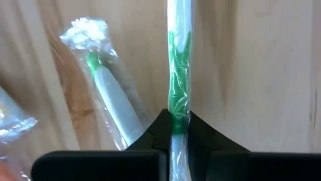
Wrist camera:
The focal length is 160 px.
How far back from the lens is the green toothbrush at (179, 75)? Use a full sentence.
From the lens, the green toothbrush at (179, 75) is about 9.7 cm away.
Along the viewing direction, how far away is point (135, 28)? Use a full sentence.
Point (135, 28) is at a depth of 9.9 cm.
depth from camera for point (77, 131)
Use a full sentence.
Point (77, 131) lies at roughly 10.4 cm from the camera.
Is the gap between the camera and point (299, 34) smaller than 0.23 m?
yes
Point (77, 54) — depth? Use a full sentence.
The camera is separated from point (77, 54) by 9.7 cm.
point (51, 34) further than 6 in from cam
no
